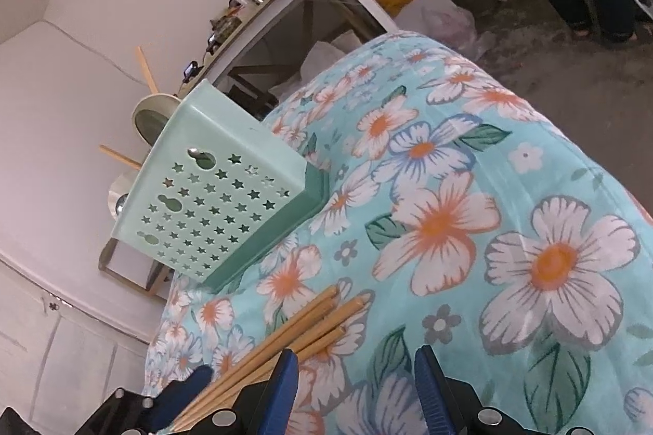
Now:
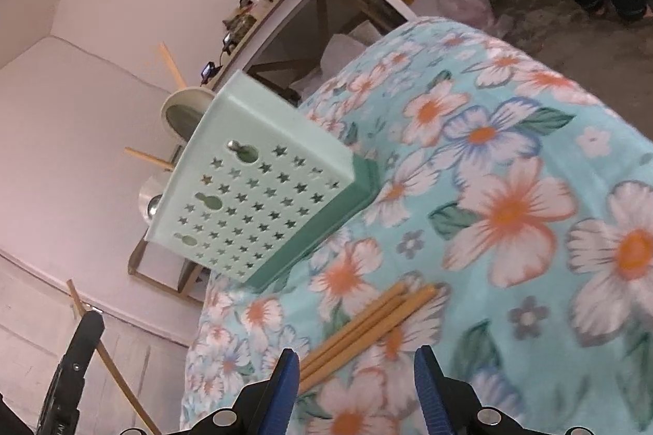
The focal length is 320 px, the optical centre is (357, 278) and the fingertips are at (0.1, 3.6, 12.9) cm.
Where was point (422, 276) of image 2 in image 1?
[352, 282]
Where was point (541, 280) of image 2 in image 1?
[457, 290]
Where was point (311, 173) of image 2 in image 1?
[263, 181]
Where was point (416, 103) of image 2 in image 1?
[370, 117]
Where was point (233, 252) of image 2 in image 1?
[191, 253]
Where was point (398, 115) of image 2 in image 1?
[353, 128]
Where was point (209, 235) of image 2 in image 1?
[170, 235]
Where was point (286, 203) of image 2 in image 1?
[240, 208]
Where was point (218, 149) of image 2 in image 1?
[179, 154]
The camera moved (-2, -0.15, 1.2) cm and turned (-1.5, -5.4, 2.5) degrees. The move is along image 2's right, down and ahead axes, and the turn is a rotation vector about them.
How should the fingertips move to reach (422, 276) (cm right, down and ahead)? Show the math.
Same point in image 1: (352, 282)
Lens distortion: small
With the camera's turn undone = (352, 282) rotated by (1.5, 5.4, -2.5) degrees = (382, 273)
Disparity in x = 382 − 422 = -40 px
Pixels from centre = 382 − 357 = 25 px
Depth = (focal length × move right − pixels from centre × move ahead) / disparity = (320 × (-2) − 25 × 1.2) / (-40) = (-640 − 30) / (-40) = -670 / (-40) = 16.8 cm
Right of the camera = (x − centre x) × depth / focal length = (422 − 357) × 16.8 / 320 = 3.4 cm
Down from the camera = (y − centre y) × depth / focal length = (276 − 278) × 16.8 / 320 = -0.1 cm
Offset = (right, down, depth) − fingertips = (3.4, -0.1, 16.8) − (0.1, 3.6, 12.9) = (3.3, -3.7, 3.9) cm
Would closing now pinch that exact spot? no
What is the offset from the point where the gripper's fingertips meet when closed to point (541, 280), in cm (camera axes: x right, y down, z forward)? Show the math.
Same point in image 1: (457, 290)
Lens distortion: too large to triangulate
Depth by eye ≈ 11.4 cm
Right of the camera ≈ 7.4 cm
Down from the camera ≈ 0.1 cm
Offset = (right, down, depth) − fingertips = (7.4, 0.1, 11.4) − (0.1, 3.6, 12.9) = (7.3, -3.5, -1.5) cm
Would closing now pinch that exact spot? no
